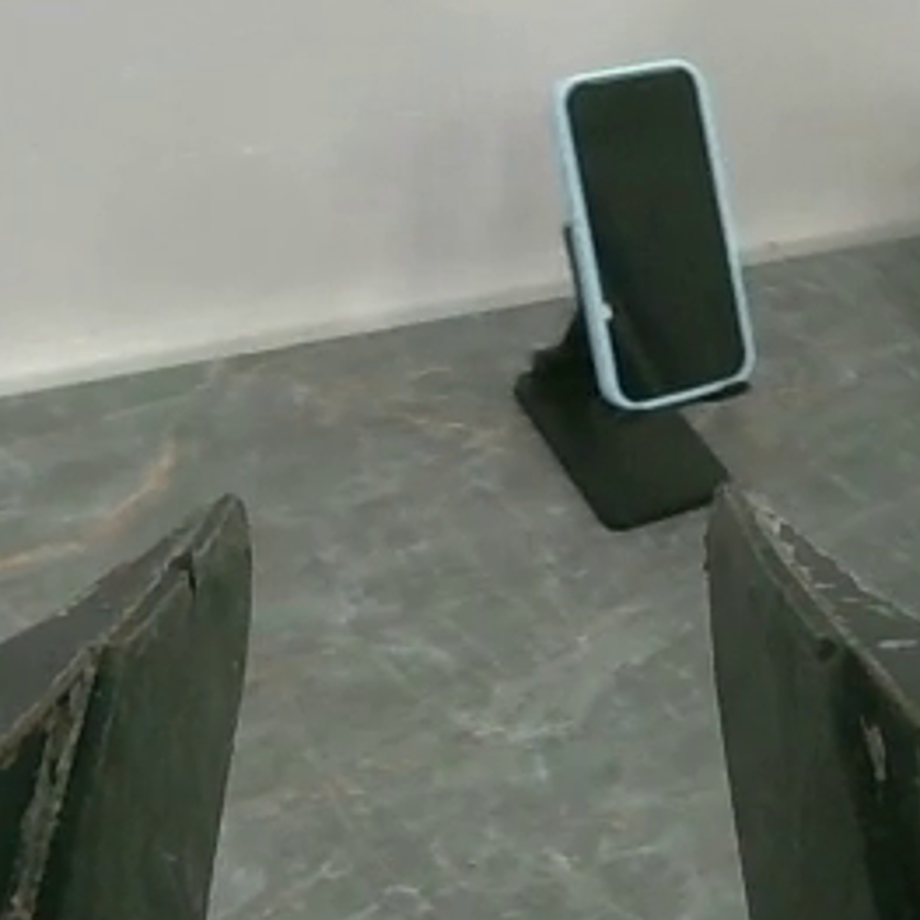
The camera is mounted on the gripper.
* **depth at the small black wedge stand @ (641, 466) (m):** 0.669
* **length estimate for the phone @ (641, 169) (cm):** 15.2
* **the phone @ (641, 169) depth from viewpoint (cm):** 61.0
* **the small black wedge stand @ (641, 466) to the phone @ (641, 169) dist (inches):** 5.9
